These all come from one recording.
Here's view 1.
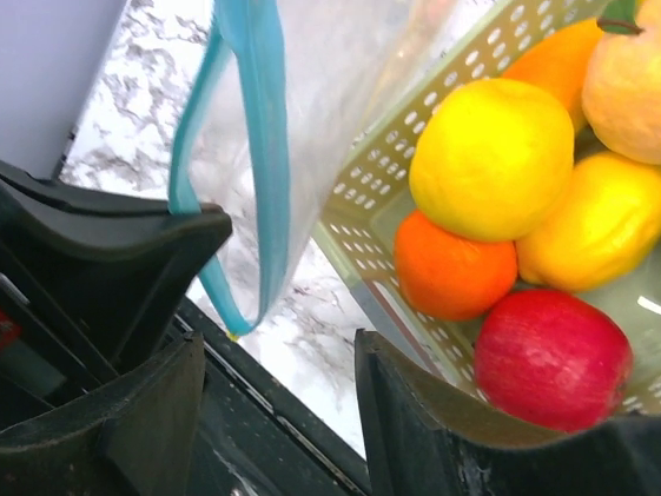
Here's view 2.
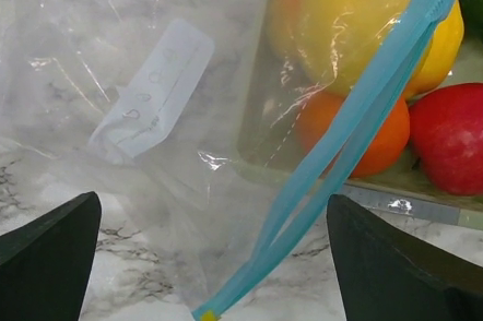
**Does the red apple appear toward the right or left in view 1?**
right

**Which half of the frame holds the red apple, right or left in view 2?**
right

